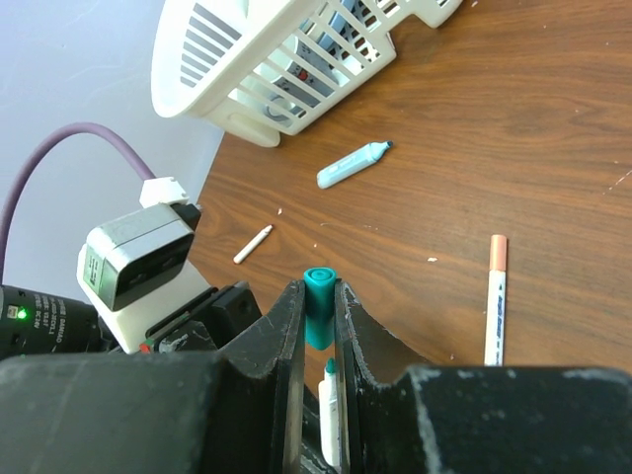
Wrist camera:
distance the spot at pixel [613, 204] and the spot at pixel [118, 307]
(in centimeters) Digits only.
=> 32.5
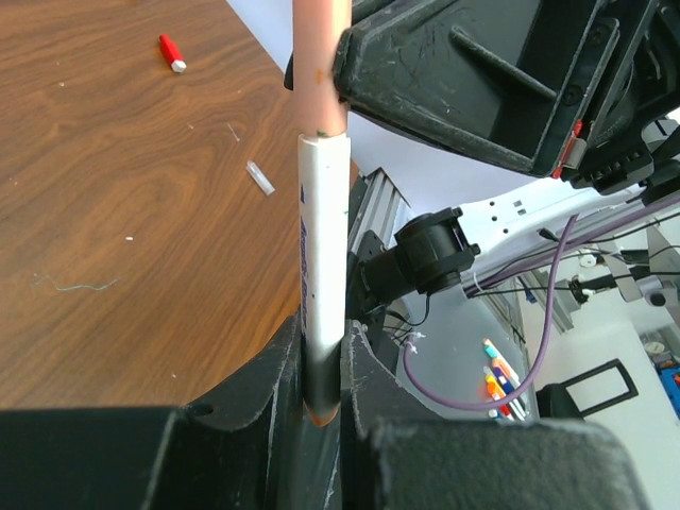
distance the spot at pixel [232, 115] and the spot at pixel [478, 346]
(in centimeters) Digits only.
=> 58.1
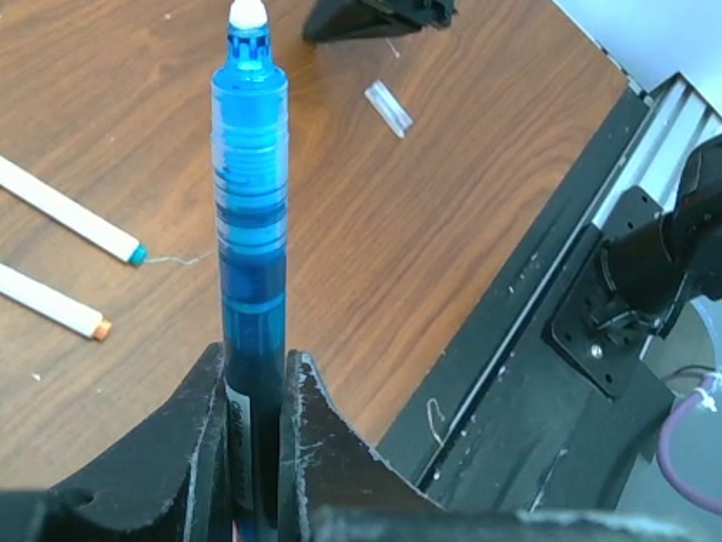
distance the spot at pixel [290, 75] and the spot at pixel [160, 311]
(in centimeters) Digits only.
=> 20.2
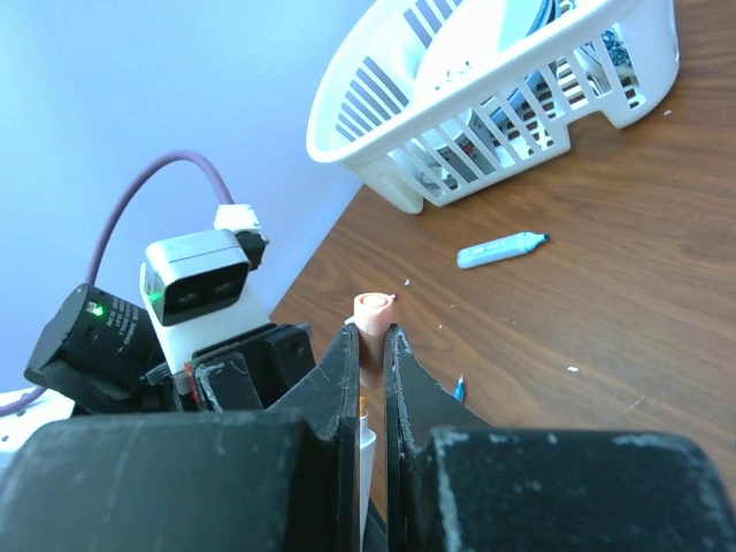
distance the spot at pixel [28, 140] and the spot at pixel [354, 193]
(in centimeters) Digits only.
=> 44.6
